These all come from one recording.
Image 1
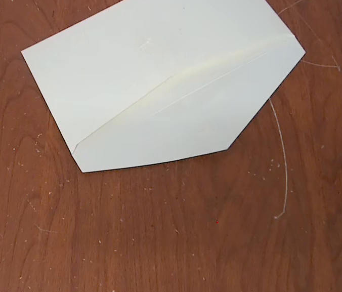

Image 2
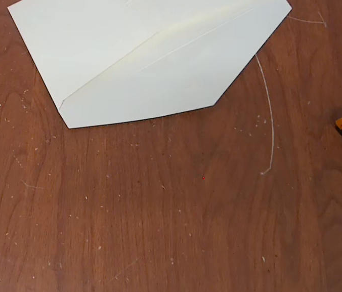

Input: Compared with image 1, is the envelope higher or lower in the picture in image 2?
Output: higher
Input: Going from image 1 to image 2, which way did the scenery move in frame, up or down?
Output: up
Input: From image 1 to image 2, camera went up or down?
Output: down
